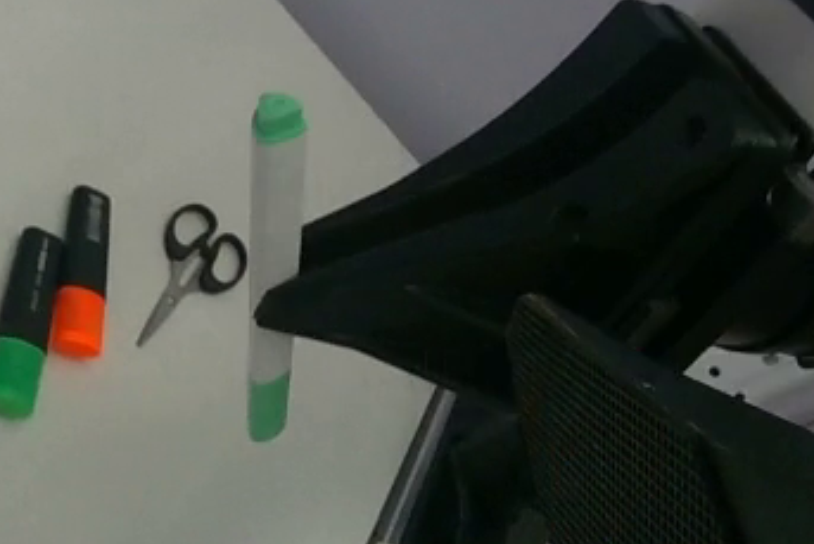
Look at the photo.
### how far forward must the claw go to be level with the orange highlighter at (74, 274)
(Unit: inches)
8.6 in

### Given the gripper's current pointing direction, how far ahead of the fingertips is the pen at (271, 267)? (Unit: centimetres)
5.9 cm

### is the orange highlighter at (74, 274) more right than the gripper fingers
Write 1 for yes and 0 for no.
0

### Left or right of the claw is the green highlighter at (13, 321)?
left

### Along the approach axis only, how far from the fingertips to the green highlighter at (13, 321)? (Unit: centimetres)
17.6 cm

